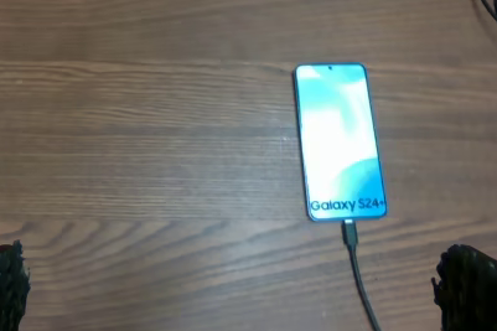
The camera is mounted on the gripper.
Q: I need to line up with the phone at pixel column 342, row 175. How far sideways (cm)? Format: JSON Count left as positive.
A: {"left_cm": -11.6}
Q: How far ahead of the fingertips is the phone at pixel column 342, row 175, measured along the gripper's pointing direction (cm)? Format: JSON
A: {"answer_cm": 25.6}
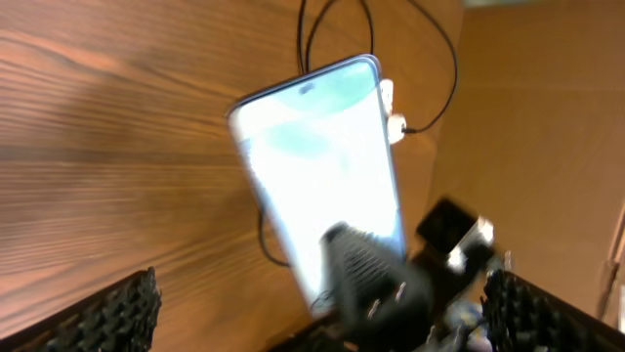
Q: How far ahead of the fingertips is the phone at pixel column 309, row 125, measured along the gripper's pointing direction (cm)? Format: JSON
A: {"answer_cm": 7.5}
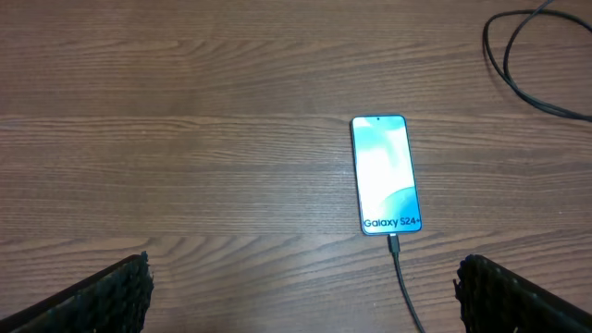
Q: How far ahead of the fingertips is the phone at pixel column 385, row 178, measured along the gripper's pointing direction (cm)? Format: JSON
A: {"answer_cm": 27.2}
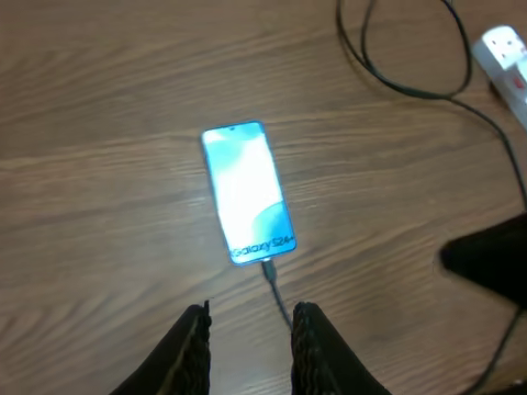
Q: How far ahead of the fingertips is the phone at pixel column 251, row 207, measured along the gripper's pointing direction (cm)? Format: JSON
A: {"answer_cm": 28.4}
